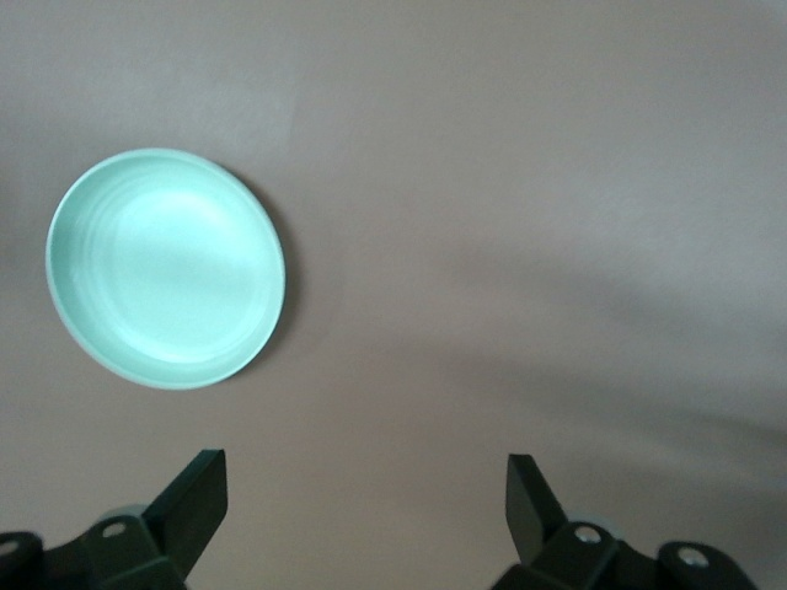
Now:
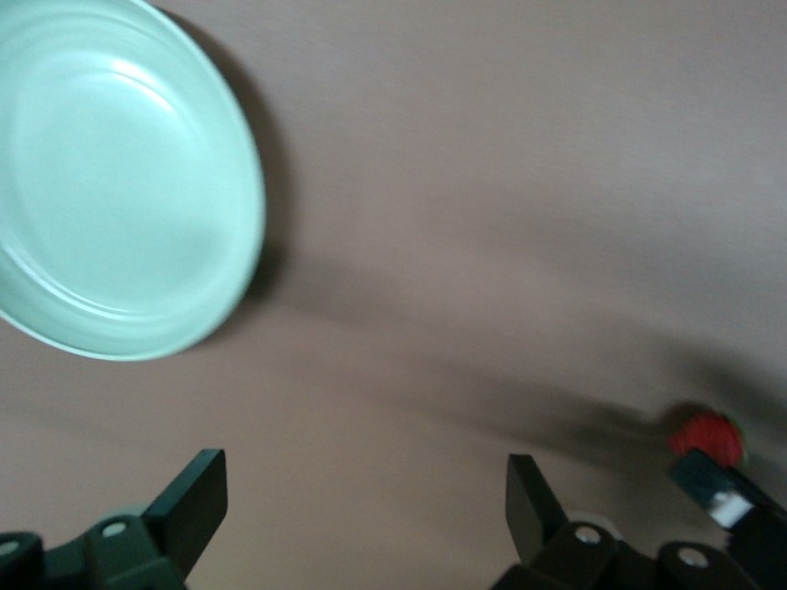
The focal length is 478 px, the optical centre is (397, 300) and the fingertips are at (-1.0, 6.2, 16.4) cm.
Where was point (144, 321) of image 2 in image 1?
[199, 360]
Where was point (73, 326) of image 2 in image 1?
[146, 364]
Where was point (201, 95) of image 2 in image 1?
[237, 206]
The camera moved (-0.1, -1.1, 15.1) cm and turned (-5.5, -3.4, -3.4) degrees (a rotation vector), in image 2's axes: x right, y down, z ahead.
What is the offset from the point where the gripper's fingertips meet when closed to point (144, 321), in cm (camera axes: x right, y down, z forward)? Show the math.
In image 1: (199, 360)
Lens distortion: small
With the camera's turn undone = (199, 360) rotated by (5.5, 3.4, 3.4) degrees = (231, 302)
Parallax in x = 231 - 144 = 87 px
Pixels from centre = 231 - 397 = -166 px
Depth = (focal length * move right - pixels from centre * move ahead) / parallax = (478 * (-0.1) - (-166) * 15.1) / 87 = (-47.8 - (-2506.6)) / 87 = 2458.8 / 87 = 28.3 cm
Right of the camera = (x - centre x) * depth / focal length = (144 - 397) * 28.3 / 478 = -15.0 cm
Down from the camera = (y - centre y) * depth / focal length = (321 - 300) * 28.3 / 478 = 1.2 cm
Offset = (right, down, depth) - fingertips = (-15.0, 1.2, 28.3) - (-1.0, 6.2, 16.4) = (-14.0, -5.0, 11.9) cm
Between the fingers? no
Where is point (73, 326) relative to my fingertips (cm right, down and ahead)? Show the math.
In image 1: (146, 364)
Lens distortion: small
With the camera's turn undone = (146, 364) rotated by (5.5, 3.4, 3.4) degrees = (181, 303)
Parallax in x = 181 - 73 = 108 px
Pixels from centre = 181 - 397 = -216 px
Depth = (focal length * move right - pixels from centre * move ahead) / parallax = (478 * (-0.1) - (-216) * 15.1) / 108 = (-47.8 - (-3261.6)) / 108 = 3213.8 / 108 = 29.8 cm
Right of the camera ≈ -20.5 cm
Down from the camera ≈ 1.6 cm
Offset = (right, down, depth) - fingertips = (-20.5, 1.6, 29.8) - (-1.0, 6.2, 16.4) = (-19.5, -4.6, 13.4) cm
Between the fingers? no
